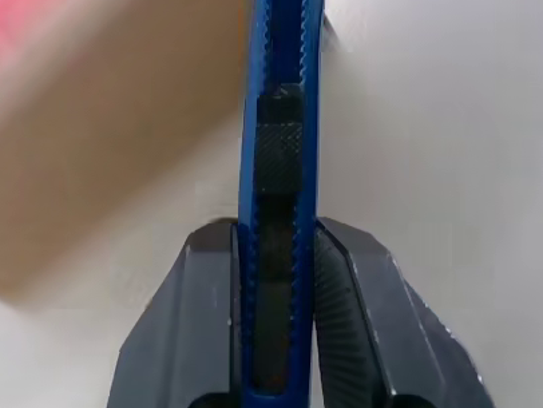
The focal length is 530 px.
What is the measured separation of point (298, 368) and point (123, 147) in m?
0.14

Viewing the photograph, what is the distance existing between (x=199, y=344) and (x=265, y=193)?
3.9cm

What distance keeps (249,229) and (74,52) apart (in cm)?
11.4

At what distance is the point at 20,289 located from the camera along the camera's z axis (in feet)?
0.71

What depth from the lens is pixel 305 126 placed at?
0.10 metres

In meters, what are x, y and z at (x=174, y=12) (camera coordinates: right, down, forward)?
(-0.032, -0.064, 0.174)

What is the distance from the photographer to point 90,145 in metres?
0.19

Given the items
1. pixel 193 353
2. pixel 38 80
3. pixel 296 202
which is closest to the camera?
pixel 193 353

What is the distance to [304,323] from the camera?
0.09m

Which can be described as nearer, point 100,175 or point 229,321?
point 229,321

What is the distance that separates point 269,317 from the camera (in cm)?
8.8

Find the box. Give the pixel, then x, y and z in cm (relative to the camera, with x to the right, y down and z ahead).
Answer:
(50, 109), at (-7.6, -3.3, 17.7)

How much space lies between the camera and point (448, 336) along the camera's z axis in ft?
0.22

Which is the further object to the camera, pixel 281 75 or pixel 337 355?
pixel 281 75

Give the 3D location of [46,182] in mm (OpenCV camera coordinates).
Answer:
(-84, -8, 192)

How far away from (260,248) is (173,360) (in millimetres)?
34

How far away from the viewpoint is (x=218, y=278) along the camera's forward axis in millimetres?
72

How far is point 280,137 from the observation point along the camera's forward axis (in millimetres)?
101
